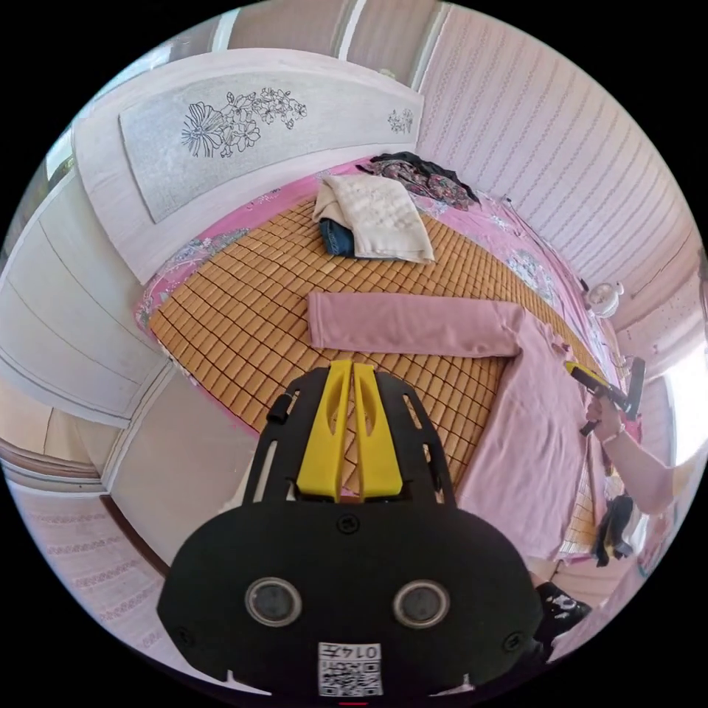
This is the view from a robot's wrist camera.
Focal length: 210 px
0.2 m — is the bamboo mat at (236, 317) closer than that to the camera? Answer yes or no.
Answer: No
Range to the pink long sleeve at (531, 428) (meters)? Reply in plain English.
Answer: Roughly 0.396 m.
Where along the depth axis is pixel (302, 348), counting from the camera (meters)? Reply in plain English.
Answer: Estimated at 0.381 m.
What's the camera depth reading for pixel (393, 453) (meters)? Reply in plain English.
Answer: It's 0.071 m away.
